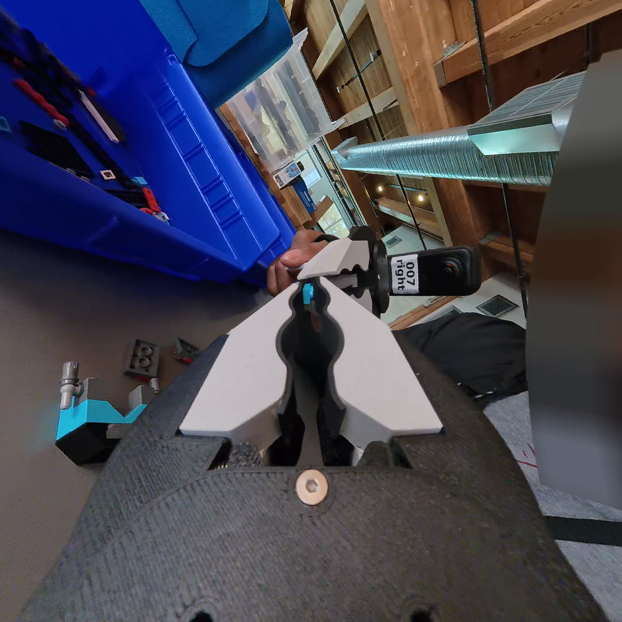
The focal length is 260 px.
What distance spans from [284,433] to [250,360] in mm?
205

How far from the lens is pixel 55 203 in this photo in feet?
0.369

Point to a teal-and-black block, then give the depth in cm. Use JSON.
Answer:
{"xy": [91, 420], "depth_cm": 10.3}

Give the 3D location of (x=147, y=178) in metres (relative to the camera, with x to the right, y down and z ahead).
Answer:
(-0.182, -0.147, 0.291)

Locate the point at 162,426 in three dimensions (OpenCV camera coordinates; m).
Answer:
(-0.037, 0.029, 0.065)

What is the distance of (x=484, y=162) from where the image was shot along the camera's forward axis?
7.093 feet

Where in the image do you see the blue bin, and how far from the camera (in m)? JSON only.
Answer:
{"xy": [201, 188], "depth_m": 0.281}

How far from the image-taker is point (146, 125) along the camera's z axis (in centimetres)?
29.7

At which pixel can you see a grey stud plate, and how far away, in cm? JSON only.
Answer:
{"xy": [143, 360], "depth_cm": 15.7}

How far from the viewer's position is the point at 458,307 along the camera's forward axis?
414.6 centimetres

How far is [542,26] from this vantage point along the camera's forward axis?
1.852m

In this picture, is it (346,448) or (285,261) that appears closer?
(285,261)

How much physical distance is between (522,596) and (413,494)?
0.69 inches

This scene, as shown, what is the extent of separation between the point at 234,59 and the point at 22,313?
0.471m

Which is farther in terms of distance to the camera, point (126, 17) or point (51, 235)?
point (126, 17)

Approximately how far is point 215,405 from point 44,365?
0.330 ft

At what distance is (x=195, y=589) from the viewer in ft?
0.128

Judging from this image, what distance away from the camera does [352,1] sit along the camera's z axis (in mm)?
3494

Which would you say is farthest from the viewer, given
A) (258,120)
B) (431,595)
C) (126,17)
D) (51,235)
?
(258,120)

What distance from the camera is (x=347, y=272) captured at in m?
0.191

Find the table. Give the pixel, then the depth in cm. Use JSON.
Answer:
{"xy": [50, 303], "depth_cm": 13.1}
